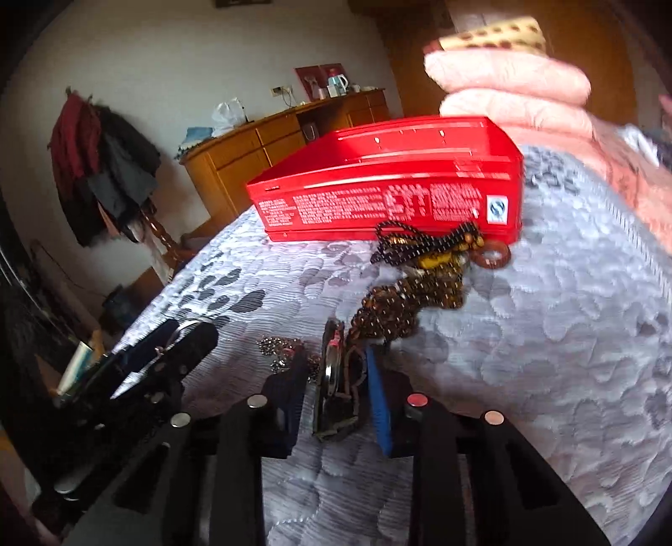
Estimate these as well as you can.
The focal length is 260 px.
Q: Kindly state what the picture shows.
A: The picture shows a gripper reaching towards beaded jewellery and small items beside a red box on a quilted bed.
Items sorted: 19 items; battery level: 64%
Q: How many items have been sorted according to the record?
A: The record states that 19 items have been sorted.
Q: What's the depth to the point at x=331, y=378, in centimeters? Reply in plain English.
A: About 10.3 centimeters.
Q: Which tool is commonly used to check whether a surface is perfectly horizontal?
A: A spirit level.
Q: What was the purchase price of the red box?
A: The price of the red box cannot be determined from the photograph.
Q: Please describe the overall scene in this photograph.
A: A black gripper is positioned over a bed with a pale quilted cover, where beaded jewellery and other small items lie in front of an open red box. Pink folded bedding is stacked at the right. In the background are a wooden desk and dark and red clothes hanging near a light wall.
